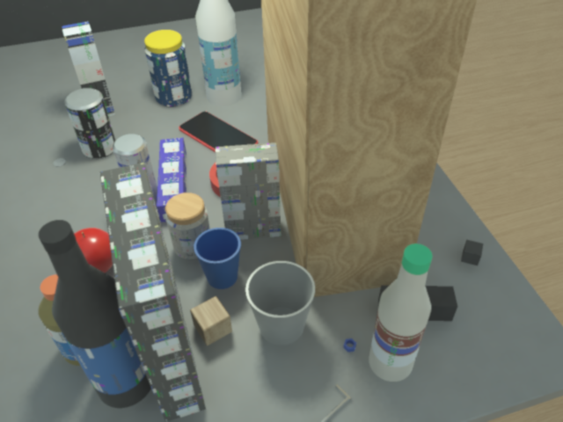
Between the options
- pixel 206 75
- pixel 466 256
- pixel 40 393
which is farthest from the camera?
pixel 206 75

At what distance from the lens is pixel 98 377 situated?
650 mm

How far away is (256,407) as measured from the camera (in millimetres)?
706

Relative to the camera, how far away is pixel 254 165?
0.792 meters

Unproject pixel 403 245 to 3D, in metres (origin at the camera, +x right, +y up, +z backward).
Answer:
(0.172, -0.049, -0.768)

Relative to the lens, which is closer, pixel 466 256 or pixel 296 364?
pixel 296 364

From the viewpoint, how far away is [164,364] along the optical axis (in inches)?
23.67

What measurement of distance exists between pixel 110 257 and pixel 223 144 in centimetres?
34.2

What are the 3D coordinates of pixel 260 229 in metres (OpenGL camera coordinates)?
(-0.034, -0.031, -0.893)

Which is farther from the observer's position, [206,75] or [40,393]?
[206,75]

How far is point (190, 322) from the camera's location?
797 millimetres

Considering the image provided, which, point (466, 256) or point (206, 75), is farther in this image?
point (206, 75)

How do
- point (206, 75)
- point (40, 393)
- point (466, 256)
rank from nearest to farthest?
1. point (40, 393)
2. point (466, 256)
3. point (206, 75)

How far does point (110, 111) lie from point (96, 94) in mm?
153

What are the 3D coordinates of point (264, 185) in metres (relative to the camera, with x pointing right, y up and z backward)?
(-0.026, 0.039, -0.822)

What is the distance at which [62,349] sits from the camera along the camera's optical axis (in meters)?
0.726

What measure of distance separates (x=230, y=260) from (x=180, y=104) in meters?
0.506

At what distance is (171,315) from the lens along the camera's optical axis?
1.784ft

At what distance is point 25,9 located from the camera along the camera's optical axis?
1315 millimetres

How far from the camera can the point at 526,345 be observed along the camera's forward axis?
759mm

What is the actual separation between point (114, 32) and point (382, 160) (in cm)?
101.4

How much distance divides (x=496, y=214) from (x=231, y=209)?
5.131ft

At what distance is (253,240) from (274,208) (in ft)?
0.251
